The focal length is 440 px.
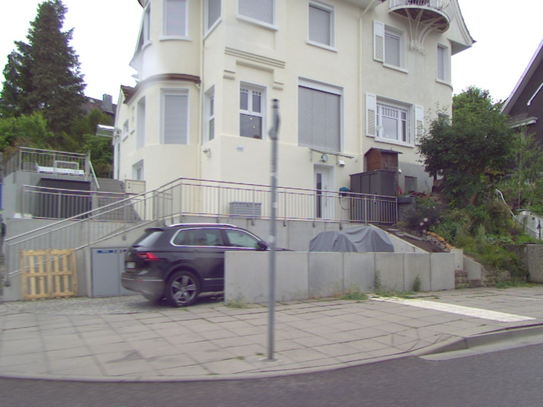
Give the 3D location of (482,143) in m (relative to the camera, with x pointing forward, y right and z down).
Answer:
(15.37, 7.27, -1.98)

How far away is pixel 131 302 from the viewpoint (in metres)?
8.90

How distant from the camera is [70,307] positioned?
341 inches

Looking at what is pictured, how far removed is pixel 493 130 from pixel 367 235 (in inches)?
272

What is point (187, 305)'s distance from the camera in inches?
328

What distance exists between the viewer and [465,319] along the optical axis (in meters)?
6.73

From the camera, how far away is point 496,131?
15.4m

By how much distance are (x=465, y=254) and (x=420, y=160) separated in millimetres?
7073

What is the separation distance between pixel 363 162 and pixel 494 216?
519 centimetres

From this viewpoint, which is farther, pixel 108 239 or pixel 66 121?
pixel 66 121

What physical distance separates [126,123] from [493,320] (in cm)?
1569

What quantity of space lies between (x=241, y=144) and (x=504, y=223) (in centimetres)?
1045

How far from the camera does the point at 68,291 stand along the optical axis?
11509 millimetres

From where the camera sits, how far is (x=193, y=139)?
53.1 feet

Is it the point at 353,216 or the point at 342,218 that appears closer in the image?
the point at 353,216

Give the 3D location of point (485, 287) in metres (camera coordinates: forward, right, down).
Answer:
(11.31, 5.53, 2.09)

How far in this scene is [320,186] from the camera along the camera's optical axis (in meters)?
14.1

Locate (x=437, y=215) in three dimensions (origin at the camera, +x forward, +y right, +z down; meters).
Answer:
(15.21, 5.72, 0.42)

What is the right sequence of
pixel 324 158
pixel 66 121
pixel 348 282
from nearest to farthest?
pixel 348 282
pixel 324 158
pixel 66 121

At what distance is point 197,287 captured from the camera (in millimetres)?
9079

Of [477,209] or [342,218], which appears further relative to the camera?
[342,218]

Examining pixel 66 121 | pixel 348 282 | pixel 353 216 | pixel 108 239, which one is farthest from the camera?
pixel 66 121

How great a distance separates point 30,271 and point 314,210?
807cm
